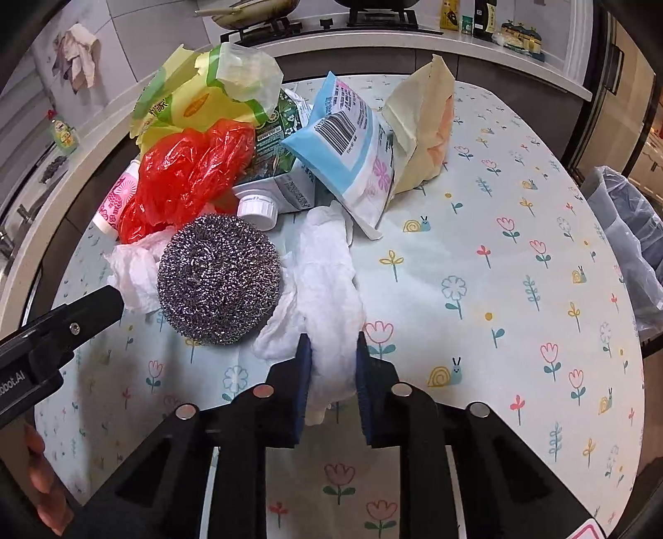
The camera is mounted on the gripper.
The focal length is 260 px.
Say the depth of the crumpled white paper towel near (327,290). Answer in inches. Around 5.1 in.
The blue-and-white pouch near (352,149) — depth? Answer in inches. Around 5.3 in.
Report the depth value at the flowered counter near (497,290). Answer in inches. Around 5.3 in.
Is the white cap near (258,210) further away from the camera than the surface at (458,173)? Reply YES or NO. NO.
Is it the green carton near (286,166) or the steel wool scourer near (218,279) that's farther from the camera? The green carton.
